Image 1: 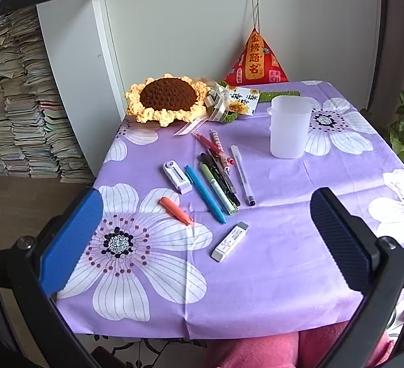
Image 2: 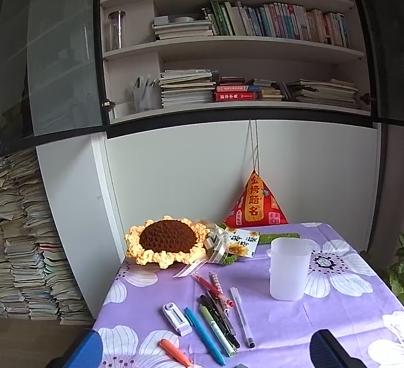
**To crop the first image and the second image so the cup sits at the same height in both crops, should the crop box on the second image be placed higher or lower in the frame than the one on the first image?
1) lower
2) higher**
1)

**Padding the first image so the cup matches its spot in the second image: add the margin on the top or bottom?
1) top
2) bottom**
1)

